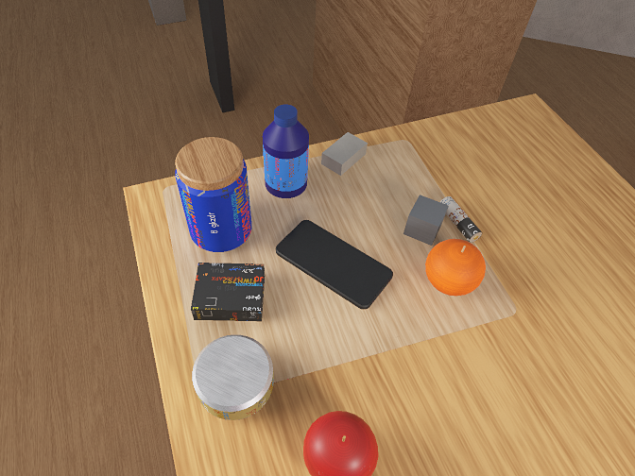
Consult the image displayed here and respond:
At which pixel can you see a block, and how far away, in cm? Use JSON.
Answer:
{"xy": [344, 153], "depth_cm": 74.7}

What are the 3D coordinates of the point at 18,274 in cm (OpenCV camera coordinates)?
(-104.3, 12.7, 169.6)

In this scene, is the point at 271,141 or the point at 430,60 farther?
the point at 430,60

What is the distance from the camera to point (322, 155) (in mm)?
748

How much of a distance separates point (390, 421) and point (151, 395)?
3.698 feet

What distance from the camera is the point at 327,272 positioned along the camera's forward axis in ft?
2.075

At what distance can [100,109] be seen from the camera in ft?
7.403

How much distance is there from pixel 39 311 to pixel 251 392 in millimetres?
1402

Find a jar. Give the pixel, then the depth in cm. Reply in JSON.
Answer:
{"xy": [214, 194], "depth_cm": 56.3}

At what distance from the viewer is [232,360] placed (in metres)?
0.526

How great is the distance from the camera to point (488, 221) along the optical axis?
2.325 ft

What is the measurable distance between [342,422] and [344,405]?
7.4 centimetres

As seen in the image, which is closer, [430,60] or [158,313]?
[158,313]

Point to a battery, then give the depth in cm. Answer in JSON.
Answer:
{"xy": [461, 220], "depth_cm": 68.1}

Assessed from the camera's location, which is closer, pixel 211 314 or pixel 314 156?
pixel 211 314

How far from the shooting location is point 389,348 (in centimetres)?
58.1

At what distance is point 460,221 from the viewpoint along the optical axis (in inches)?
26.83

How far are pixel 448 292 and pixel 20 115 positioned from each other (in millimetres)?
2284

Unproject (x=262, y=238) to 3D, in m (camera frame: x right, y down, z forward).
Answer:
(-0.075, 0.001, 0.671)

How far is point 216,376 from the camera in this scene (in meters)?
0.514

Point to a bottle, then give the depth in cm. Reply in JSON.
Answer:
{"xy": [285, 154], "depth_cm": 65.0}
